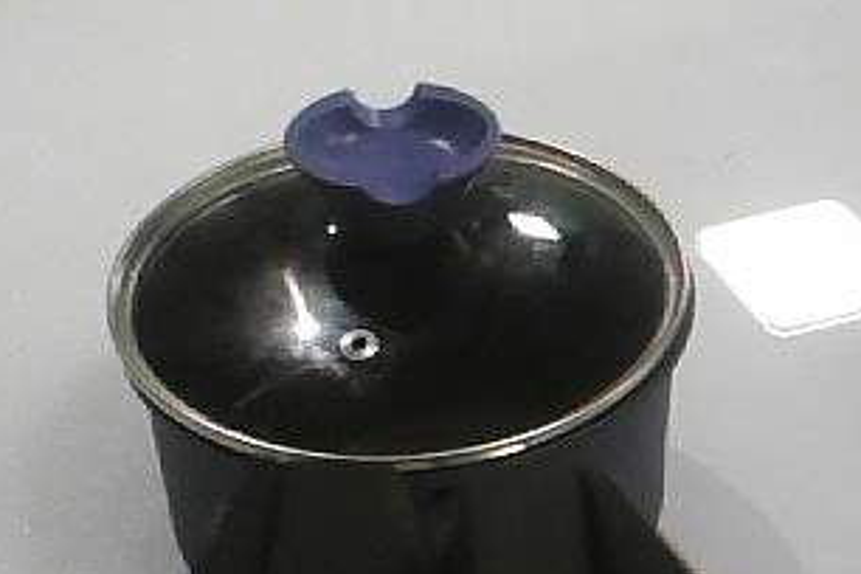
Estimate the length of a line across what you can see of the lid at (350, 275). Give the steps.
True size ≈ 17.1 cm
Edges: (113, 275), (685, 275)
Size in the image = 685 - 113 = 572 px
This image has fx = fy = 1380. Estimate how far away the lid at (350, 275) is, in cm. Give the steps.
Depth = focal length × true size / size in the image = 1380 × 17.1 / 572 = 41.3 cm
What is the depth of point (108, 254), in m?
0.584
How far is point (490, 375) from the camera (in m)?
0.364
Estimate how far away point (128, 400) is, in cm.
50.4
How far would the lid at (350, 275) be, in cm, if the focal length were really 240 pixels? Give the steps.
Depth = focal length × true size / size in the image = 240 × 17.1 / 572 = 7.2 cm
